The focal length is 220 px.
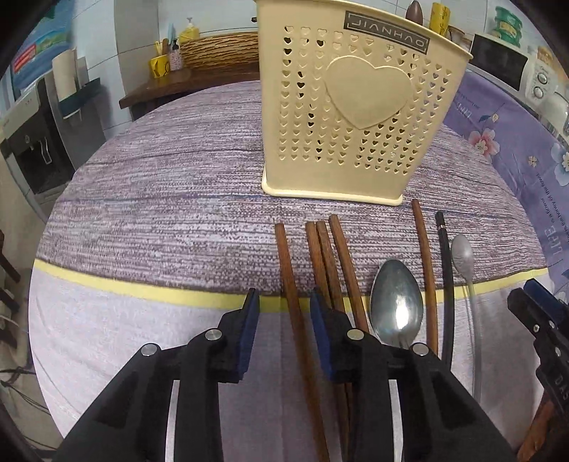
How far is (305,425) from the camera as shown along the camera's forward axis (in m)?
0.085

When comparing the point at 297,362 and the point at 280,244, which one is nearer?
the point at 297,362

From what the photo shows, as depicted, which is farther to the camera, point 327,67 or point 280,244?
point 280,244

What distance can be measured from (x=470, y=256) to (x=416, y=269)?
3.07 inches

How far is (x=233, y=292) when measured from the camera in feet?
0.430

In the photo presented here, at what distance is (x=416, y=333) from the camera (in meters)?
0.109

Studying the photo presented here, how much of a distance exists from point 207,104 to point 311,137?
11.54 inches

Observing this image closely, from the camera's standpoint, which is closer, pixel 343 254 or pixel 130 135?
pixel 343 254

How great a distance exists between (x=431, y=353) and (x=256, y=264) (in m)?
0.114

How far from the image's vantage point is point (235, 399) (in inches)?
3.65

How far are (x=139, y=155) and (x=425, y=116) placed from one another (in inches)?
12.11

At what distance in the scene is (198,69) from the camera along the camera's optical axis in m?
0.542

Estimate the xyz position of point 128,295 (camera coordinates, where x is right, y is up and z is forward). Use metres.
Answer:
(-0.111, -0.040, 0.122)

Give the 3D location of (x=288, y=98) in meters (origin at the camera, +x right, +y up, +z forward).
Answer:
(0.002, 0.085, 0.114)

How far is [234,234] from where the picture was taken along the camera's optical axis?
0.515 ft

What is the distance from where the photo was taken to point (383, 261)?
150 millimetres

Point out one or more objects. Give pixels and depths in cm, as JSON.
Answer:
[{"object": "grey spoon", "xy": [462, 255], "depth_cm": 15.3}, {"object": "cream perforated utensil holder", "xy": [355, 117], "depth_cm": 11.9}, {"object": "black chopstick", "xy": [447, 284], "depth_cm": 13.5}, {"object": "metal spoon", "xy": [396, 301], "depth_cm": 11.2}]

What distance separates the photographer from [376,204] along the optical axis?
0.604ft
